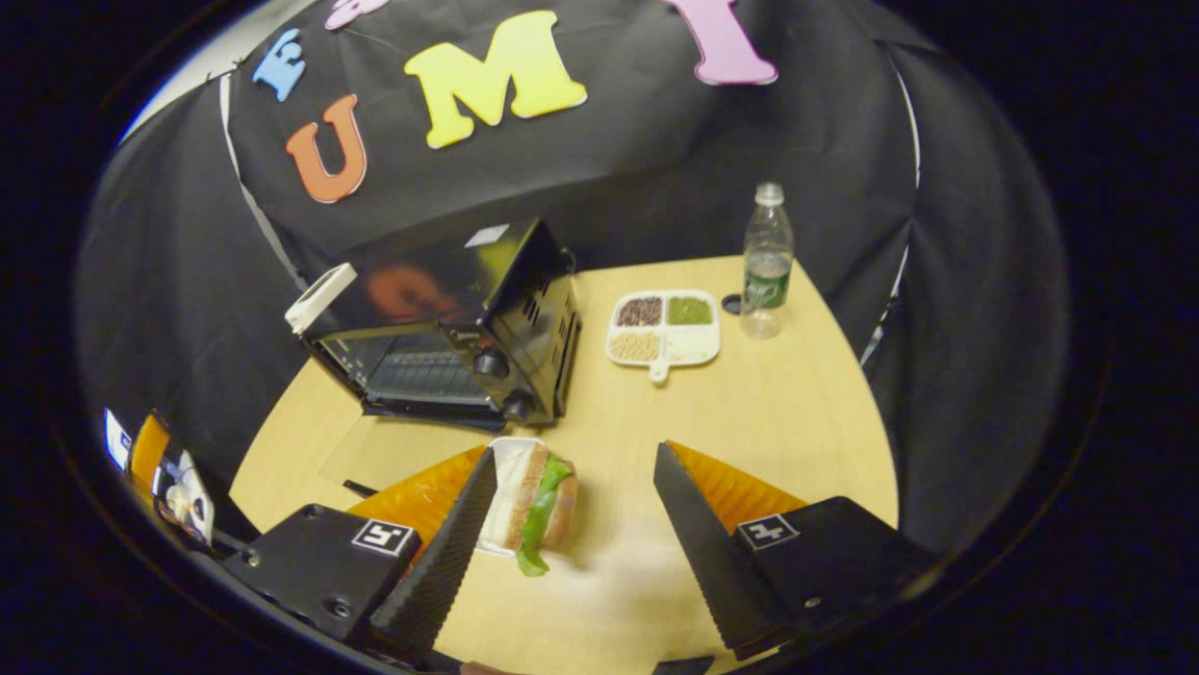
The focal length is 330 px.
Operator: which way does the divided snack dish seen at (x=652, y=342) move in the image to get to the sandwich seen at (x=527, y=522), up or down? Return JSON.
Robot: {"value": "down"}
Operator: In the robot's view, is the divided snack dish seen at (x=652, y=342) wider than 26 cm? Return JSON.
Robot: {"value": false}
Operator: which direction in depth does the divided snack dish seen at (x=652, y=342) travel to get to the sandwich: farther from the camera or closer to it? Return JSON.
Robot: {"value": "closer"}
